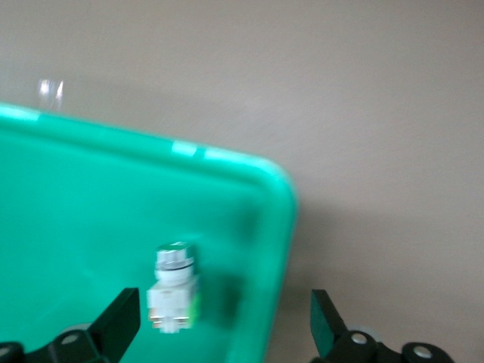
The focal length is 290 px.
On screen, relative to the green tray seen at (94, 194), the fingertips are lower.
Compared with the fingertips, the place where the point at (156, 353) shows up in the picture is lower.
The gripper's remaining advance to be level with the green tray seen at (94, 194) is 10 cm.
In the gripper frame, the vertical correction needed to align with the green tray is 5 cm up.
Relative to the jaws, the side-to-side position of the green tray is 12 cm to the left.
